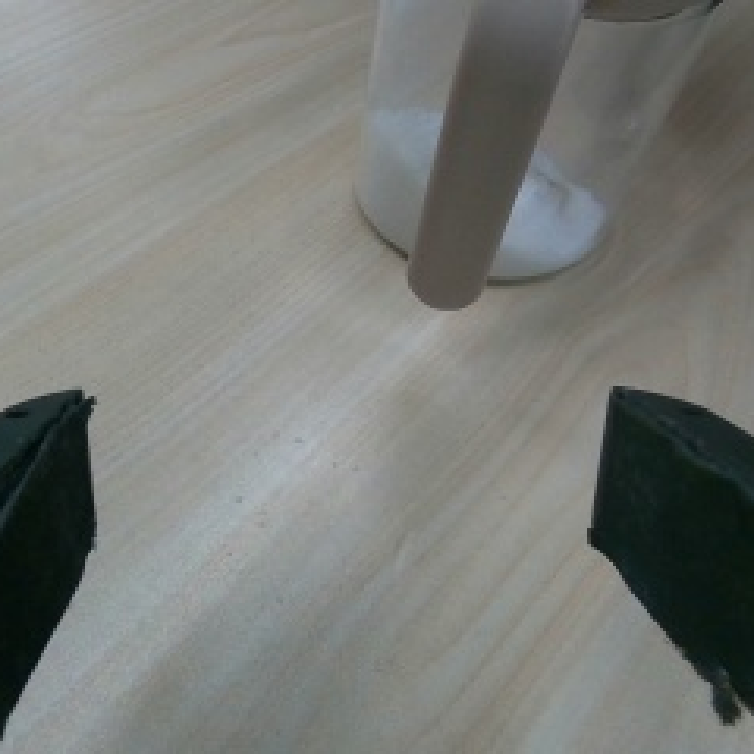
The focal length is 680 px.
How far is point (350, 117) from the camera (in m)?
0.25
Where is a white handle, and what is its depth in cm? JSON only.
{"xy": [457, 252], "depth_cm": 14.5}
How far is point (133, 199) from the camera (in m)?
0.21
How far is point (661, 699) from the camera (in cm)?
13.0
